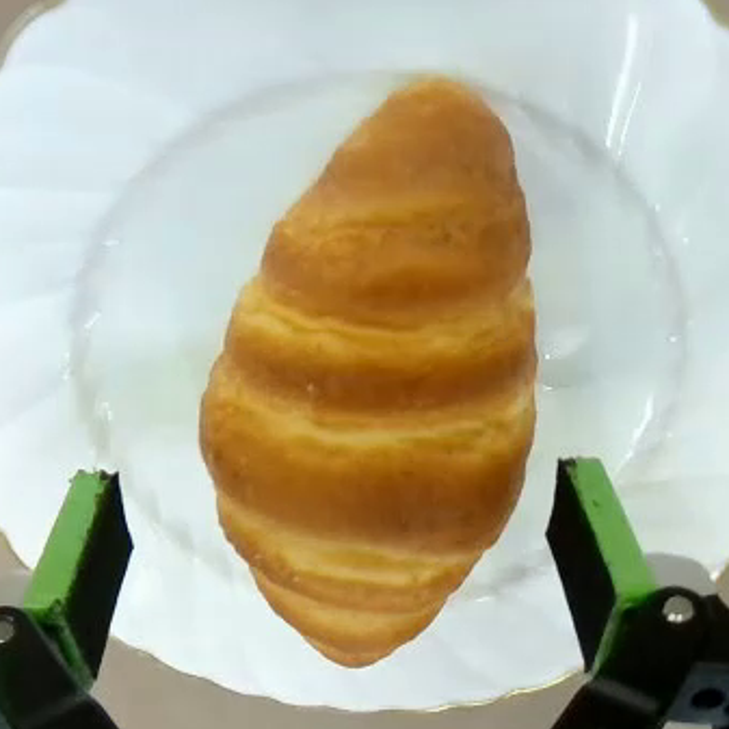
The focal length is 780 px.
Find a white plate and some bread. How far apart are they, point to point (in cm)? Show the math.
White plate: pixel (154, 115), depth ≈ 15.4 cm
Bread: pixel (370, 407), depth ≈ 13.7 cm
Offset in the image plane ≈ 7.0 cm
Depth offset = 15.4 - 13.7 = 1.7 cm
Straight-line distance = √(offset in the image plane² + depth offset²) = √(7.0² + 1.7²) = 7.2 cm
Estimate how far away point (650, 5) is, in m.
0.13
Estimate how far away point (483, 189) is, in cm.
13.7
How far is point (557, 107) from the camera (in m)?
0.14
